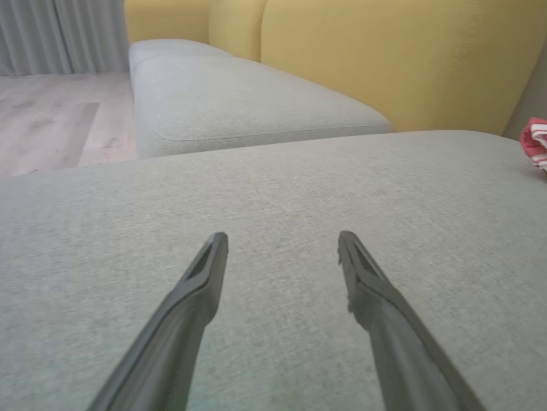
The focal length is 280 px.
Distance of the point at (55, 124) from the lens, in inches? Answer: Around 59.5 inches.
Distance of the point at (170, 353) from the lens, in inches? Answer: Around 2.4 inches.
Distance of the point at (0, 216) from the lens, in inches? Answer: Around 7.7 inches.
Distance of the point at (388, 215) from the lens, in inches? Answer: Around 8.2 inches.
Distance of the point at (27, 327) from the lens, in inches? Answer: Around 4.9 inches.
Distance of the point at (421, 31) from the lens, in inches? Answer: Around 23.8 inches.
